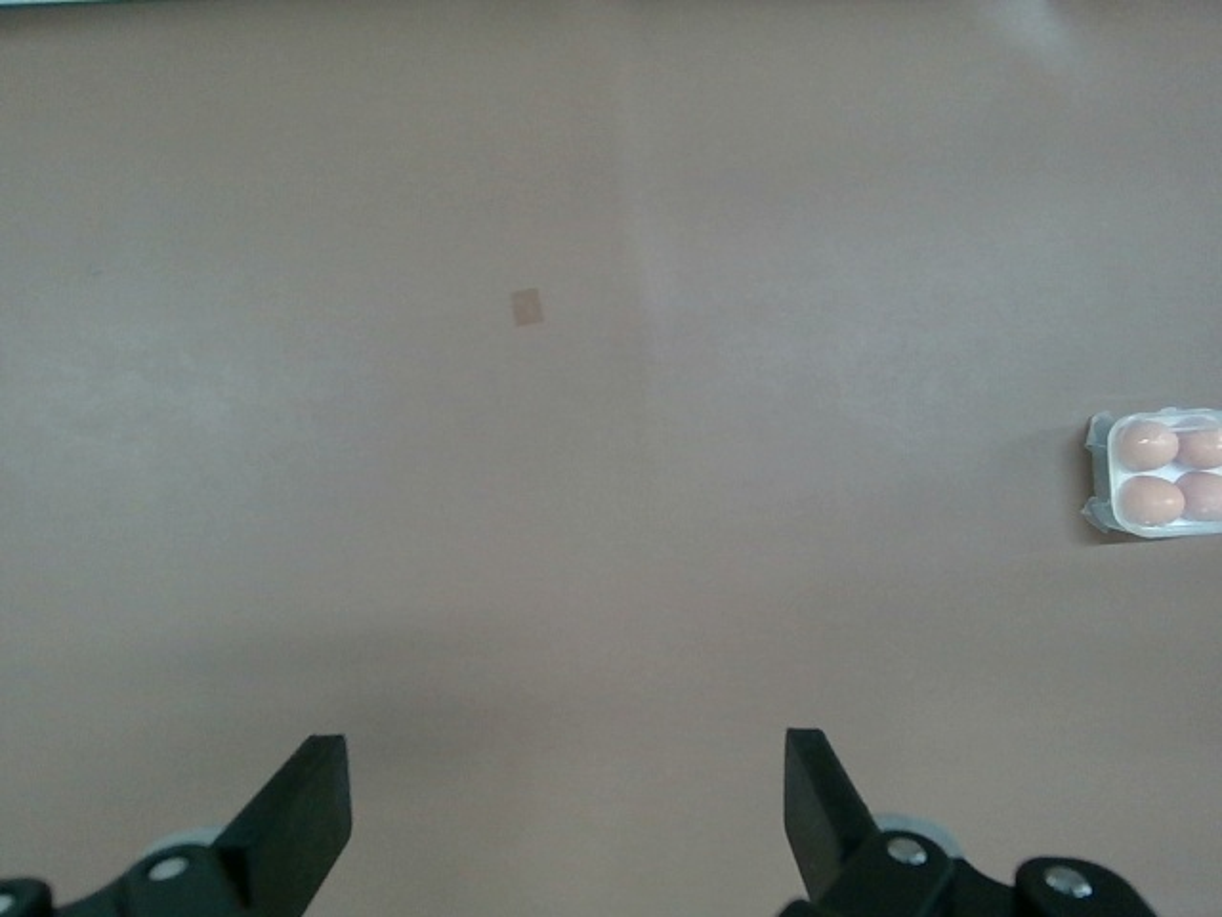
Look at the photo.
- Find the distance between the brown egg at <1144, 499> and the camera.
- 593 mm
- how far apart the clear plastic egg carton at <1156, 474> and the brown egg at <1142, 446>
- 34 mm
